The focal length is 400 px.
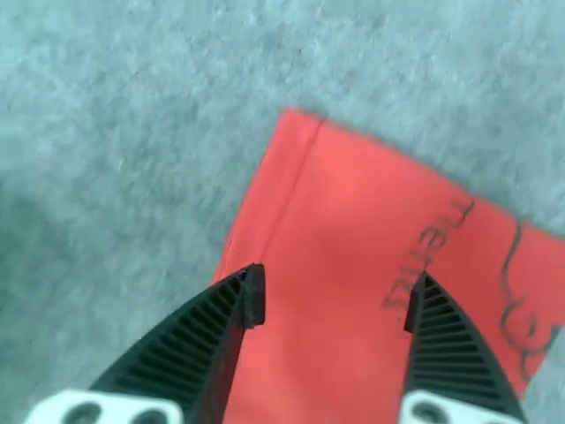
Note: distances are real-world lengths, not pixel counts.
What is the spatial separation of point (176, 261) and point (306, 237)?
60 mm

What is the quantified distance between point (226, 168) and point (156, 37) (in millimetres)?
59

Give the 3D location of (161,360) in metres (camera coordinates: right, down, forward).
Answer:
(-0.028, 0.032, 0.086)

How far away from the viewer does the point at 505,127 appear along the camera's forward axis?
186mm

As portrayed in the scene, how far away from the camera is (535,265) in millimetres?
196

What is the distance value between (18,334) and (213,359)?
0.141 m

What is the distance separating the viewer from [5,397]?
0.186 metres

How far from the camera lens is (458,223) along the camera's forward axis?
18.9 centimetres

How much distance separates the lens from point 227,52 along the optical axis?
0.166 metres

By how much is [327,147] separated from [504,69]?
0.289 ft

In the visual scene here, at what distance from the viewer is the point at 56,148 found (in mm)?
166

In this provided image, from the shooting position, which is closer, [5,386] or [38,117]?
[38,117]

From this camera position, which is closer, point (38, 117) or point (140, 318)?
point (38, 117)

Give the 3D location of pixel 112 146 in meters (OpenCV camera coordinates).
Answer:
(-0.075, -0.028, 0.168)

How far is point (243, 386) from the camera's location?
192 millimetres

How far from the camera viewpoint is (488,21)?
17.7 cm
